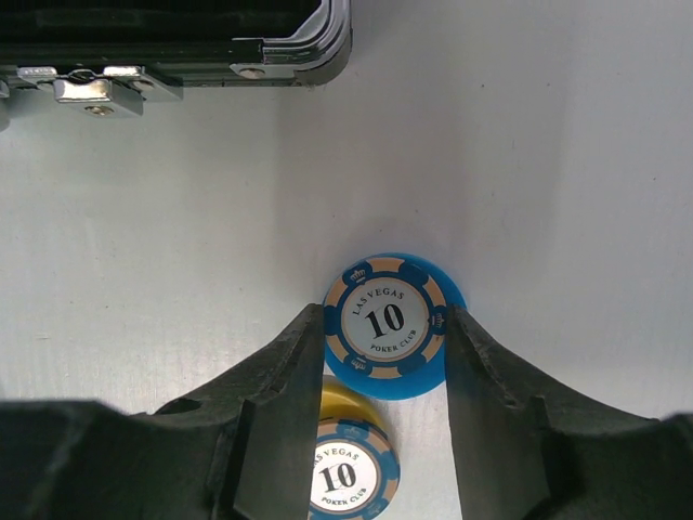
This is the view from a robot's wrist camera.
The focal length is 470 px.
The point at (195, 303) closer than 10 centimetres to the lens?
no
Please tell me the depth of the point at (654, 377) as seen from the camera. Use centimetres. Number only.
15.6
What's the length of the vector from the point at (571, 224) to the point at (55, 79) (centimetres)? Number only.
14.7
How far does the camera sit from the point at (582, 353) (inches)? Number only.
6.1
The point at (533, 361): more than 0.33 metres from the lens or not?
no
